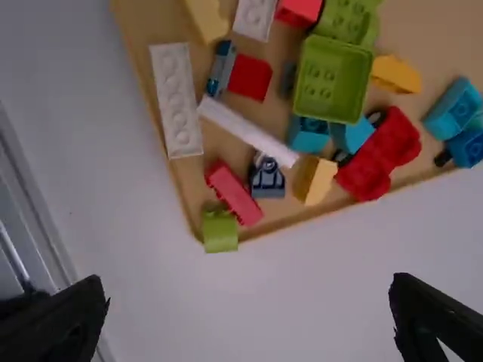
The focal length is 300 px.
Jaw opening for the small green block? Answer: 0.034 m.
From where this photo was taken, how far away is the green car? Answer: 0.254 m.
